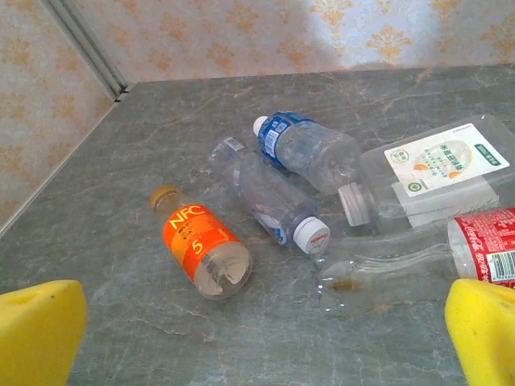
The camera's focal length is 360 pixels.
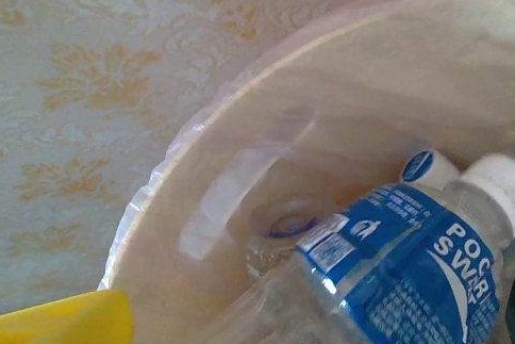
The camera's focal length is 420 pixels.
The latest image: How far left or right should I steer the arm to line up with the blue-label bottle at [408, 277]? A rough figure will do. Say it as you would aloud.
Right by three centimetres.
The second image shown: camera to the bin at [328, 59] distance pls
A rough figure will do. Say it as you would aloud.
Sixteen centimetres.
